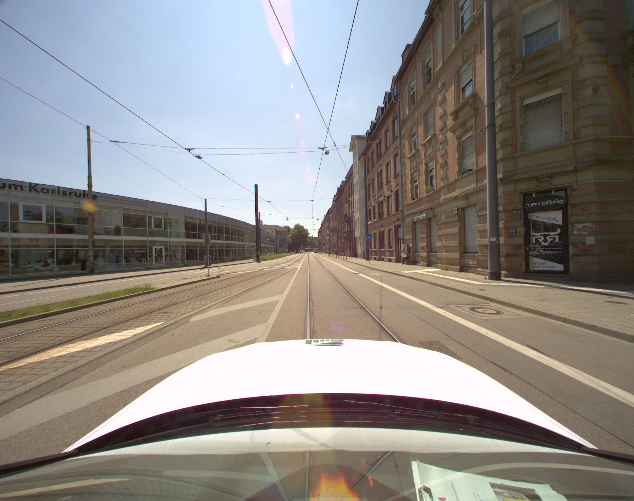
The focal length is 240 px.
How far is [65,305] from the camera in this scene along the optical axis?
7033mm

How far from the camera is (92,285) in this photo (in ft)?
45.1

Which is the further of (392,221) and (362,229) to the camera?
(362,229)

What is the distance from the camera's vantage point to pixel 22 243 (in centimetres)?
1859

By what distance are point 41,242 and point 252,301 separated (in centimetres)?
2427

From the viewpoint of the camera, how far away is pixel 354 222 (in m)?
37.8

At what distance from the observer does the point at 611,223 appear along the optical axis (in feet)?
26.6

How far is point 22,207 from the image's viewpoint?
58.4 ft

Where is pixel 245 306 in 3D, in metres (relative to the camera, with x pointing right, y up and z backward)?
(-2.06, -1.55, -6.47)

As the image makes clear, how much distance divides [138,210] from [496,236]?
30.5 m

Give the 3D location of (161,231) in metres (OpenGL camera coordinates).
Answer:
(-17.76, 1.98, -26.33)

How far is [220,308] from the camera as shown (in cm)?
630

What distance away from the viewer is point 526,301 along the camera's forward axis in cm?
600

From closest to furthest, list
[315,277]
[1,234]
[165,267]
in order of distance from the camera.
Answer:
[315,277]
[1,234]
[165,267]

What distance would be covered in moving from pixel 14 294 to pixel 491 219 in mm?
22305

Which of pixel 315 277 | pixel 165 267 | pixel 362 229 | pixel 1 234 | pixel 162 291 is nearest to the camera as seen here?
pixel 162 291

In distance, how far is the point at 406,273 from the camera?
13.3 metres

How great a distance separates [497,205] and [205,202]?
2802cm

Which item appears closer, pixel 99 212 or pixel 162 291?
pixel 162 291

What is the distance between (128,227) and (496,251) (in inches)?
1426

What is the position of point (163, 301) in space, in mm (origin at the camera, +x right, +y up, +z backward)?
(-4920, -1612, -7385)

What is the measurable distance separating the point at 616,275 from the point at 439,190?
838 cm

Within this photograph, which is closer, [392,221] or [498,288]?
[498,288]
